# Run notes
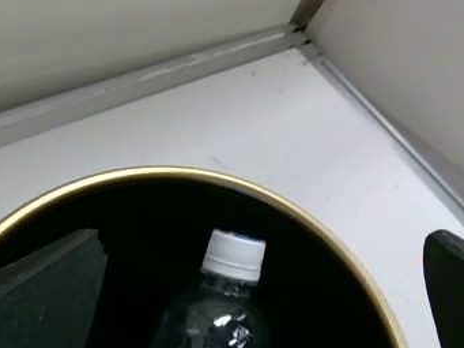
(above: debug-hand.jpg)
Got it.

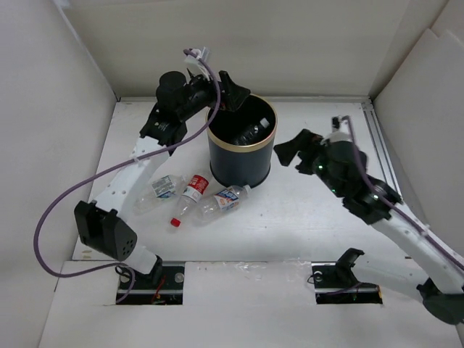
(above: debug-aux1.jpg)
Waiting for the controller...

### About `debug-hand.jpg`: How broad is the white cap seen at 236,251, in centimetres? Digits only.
3.2

